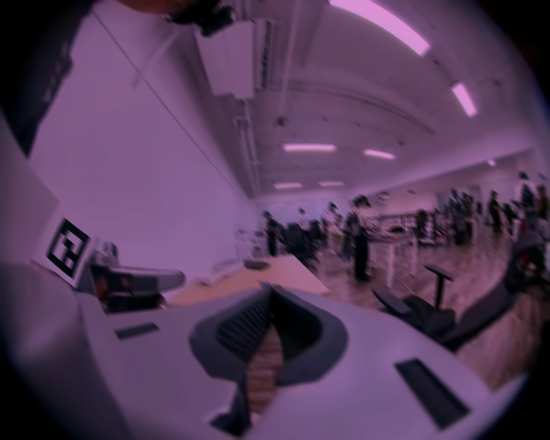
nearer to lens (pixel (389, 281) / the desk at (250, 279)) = desk at (250, 279)
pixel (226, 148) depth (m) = 2.52
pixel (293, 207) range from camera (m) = 5.48
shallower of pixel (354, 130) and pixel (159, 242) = pixel (159, 242)
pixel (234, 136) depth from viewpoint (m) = 2.77
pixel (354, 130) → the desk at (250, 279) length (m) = 4.36
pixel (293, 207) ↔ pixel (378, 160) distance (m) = 4.17
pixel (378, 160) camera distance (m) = 4.26
